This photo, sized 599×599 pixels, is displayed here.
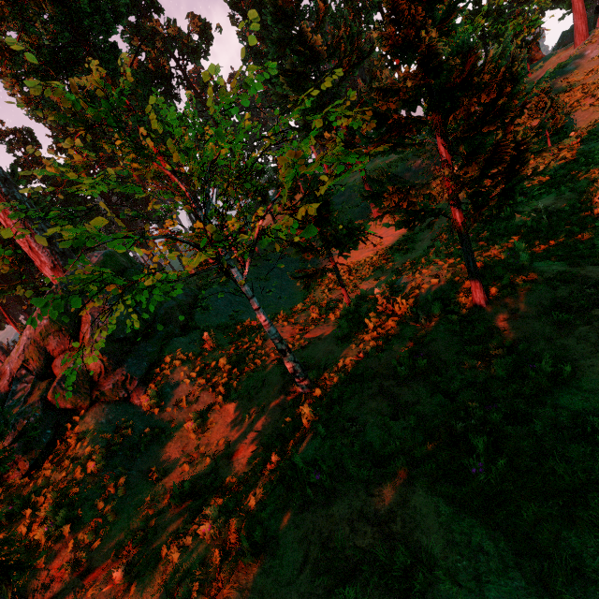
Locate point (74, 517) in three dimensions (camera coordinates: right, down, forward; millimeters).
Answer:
(-4838, 4677, 6438)

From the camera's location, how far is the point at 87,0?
656 inches

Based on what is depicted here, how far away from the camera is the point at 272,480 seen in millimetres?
5164

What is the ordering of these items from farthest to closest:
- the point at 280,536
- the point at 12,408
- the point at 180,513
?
1. the point at 12,408
2. the point at 180,513
3. the point at 280,536

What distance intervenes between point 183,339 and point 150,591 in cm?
832

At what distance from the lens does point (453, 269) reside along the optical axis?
25.7ft

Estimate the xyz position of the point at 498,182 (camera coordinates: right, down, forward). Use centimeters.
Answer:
(317, -187, 477)

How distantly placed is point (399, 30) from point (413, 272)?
6.33 metres

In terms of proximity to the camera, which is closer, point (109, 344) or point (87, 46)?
point (109, 344)

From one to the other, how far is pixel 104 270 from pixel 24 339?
7978 mm

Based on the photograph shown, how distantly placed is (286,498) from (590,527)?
3.60 metres

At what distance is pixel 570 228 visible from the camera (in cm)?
844

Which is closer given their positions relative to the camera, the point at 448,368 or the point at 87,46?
the point at 448,368

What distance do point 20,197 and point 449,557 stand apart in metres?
18.9

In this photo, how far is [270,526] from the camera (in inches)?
175

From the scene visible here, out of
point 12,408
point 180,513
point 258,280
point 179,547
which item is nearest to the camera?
point 179,547

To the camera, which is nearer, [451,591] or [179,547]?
[451,591]

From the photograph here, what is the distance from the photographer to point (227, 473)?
6594 millimetres

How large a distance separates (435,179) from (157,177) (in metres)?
22.6

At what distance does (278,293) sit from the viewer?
17.8 m

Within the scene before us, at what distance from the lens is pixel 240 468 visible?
6.51m

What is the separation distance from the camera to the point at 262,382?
873cm

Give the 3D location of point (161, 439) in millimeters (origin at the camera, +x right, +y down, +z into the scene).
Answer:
(-3936, 3989, 8539)
